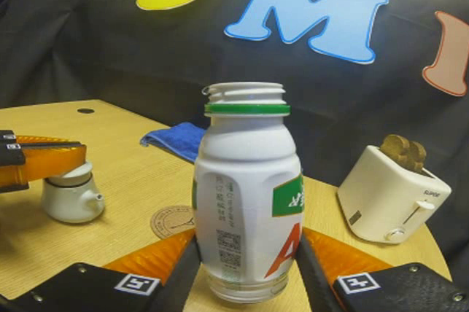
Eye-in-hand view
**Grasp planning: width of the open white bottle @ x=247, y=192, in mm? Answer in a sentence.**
The real-world width of the open white bottle @ x=247, y=192 is close to 52 millimetres.

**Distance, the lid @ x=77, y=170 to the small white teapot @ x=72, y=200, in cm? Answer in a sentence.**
The real-world distance between the lid @ x=77, y=170 and the small white teapot @ x=72, y=200 is approximately 3.4 centimetres.

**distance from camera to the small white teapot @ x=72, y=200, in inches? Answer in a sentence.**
From the viewpoint of this photo, the small white teapot @ x=72, y=200 is 7.5 inches away.

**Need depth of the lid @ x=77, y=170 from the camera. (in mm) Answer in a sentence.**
From the lens, the lid @ x=77, y=170 is about 191 millimetres away.

